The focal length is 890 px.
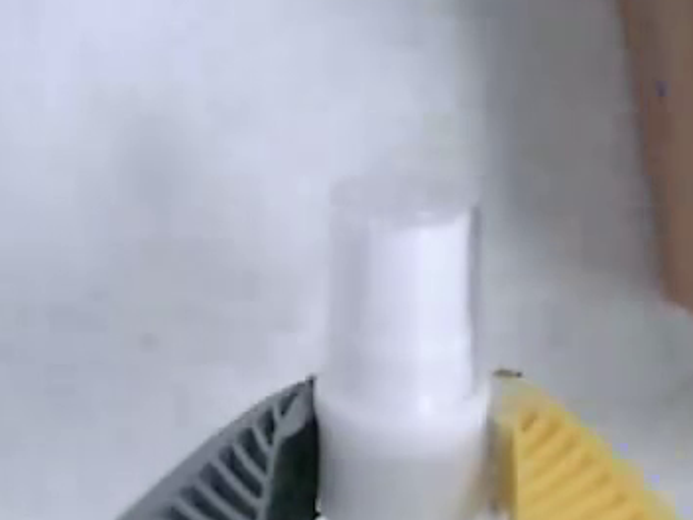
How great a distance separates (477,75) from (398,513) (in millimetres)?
106

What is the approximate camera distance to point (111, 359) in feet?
0.648

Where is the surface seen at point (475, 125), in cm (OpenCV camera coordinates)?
(2.7, -2.9, 18.8)

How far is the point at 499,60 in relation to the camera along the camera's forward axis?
18.7 centimetres

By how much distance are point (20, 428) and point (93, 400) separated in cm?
1.7

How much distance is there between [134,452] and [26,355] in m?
0.031

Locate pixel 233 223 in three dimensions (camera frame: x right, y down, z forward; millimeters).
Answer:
(-24, -8, 194)

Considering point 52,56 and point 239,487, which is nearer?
point 239,487

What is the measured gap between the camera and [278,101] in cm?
19.3

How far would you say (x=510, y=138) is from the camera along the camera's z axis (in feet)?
0.614

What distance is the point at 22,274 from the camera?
0.200 m

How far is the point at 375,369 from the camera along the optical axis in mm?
108

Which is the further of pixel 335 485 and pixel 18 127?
pixel 18 127

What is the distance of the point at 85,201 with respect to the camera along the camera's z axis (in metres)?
0.198

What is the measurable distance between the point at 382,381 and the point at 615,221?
0.314 ft

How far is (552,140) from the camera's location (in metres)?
0.186

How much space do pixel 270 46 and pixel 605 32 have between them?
0.233 ft

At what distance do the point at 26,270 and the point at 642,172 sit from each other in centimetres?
13.4

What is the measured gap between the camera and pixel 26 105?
0.652 ft

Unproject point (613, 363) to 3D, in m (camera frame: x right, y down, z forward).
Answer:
(0.057, 0.022, 0.185)
